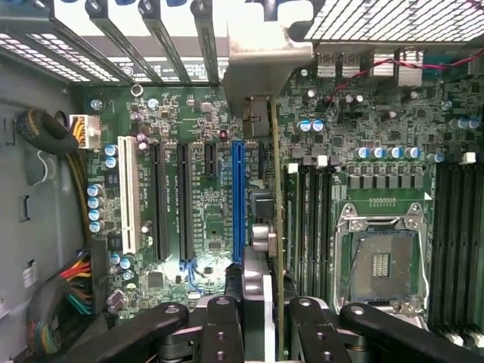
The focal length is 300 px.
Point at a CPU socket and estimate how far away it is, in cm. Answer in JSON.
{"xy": [379, 261], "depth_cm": 24.1}
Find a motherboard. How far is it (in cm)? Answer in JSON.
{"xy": [180, 173], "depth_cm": 22.3}
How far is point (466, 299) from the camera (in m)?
0.246
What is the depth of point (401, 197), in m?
0.237
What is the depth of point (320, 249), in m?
0.238
